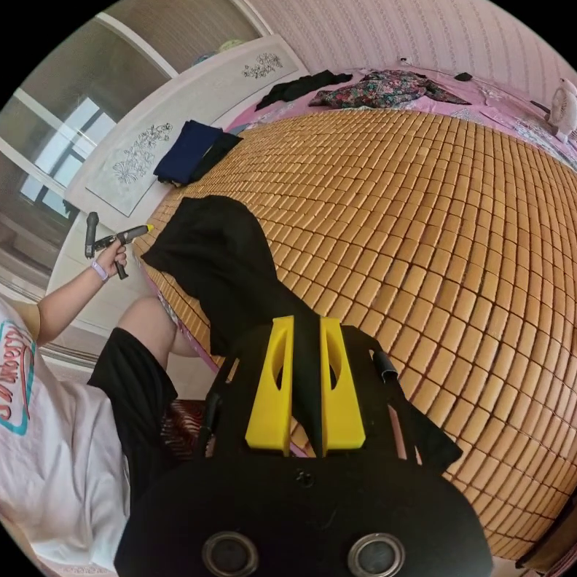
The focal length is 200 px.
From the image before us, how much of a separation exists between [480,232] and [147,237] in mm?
1148

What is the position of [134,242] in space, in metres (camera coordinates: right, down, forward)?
(-0.860, -0.283, 0.959)

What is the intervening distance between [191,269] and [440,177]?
0.541 meters

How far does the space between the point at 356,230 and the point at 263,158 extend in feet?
1.523

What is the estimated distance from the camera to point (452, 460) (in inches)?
4.58

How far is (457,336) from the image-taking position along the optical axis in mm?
177

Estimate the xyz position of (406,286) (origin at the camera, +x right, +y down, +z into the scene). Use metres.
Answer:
(0.149, -0.006, 0.231)

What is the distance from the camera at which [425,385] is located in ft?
0.567

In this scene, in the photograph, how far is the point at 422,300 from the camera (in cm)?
21.4

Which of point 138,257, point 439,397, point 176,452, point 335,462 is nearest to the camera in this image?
point 335,462

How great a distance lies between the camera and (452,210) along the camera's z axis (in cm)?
24.7

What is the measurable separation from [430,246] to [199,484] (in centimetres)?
31.9

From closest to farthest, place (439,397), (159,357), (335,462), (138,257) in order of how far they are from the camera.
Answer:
(335,462) → (439,397) → (159,357) → (138,257)

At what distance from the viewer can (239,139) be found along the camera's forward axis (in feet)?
2.721

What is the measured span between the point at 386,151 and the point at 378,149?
0.072 feet

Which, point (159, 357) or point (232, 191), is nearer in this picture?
point (159, 357)

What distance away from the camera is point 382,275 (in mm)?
255

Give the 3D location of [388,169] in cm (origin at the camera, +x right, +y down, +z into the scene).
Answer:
(19.3, -24.6, 34.6)

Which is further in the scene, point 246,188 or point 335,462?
point 246,188

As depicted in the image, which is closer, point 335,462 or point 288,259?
point 335,462

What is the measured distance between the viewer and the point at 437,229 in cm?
24.4

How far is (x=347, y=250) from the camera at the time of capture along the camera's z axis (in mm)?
298

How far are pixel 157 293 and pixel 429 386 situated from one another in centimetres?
70.1
